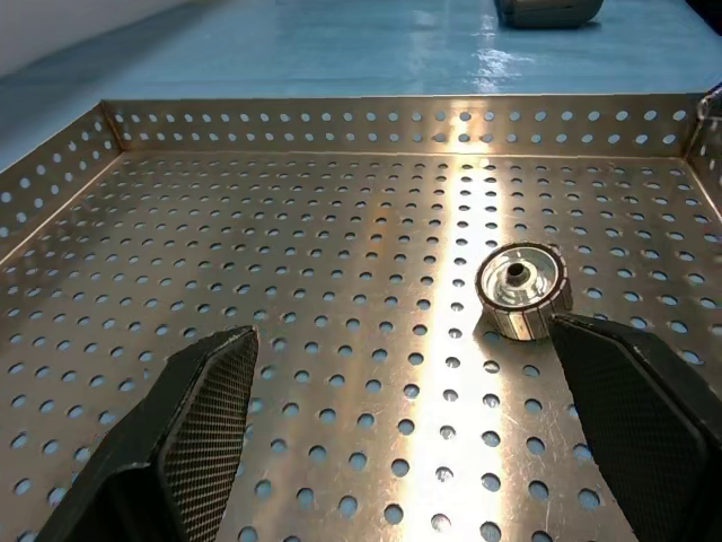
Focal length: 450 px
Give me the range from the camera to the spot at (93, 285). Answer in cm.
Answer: 24.1 cm
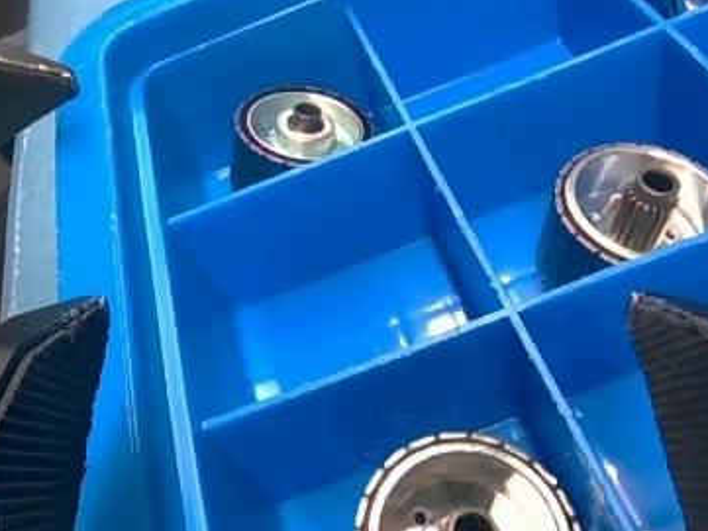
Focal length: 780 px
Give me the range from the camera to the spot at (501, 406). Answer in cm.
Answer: 14.9 cm
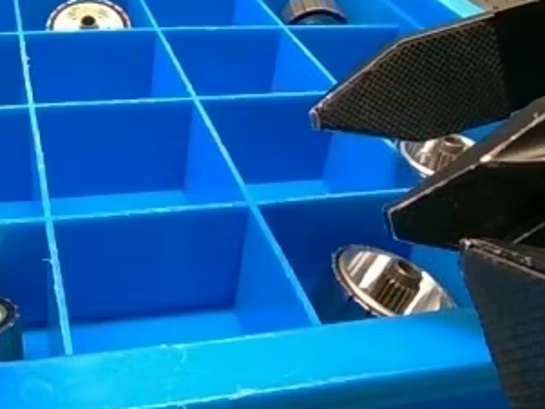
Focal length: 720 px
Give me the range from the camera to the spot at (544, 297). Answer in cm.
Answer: 8.8 cm
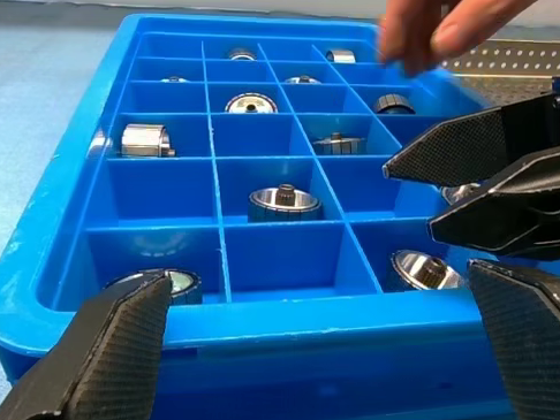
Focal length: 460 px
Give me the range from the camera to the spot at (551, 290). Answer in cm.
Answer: 7.7 cm
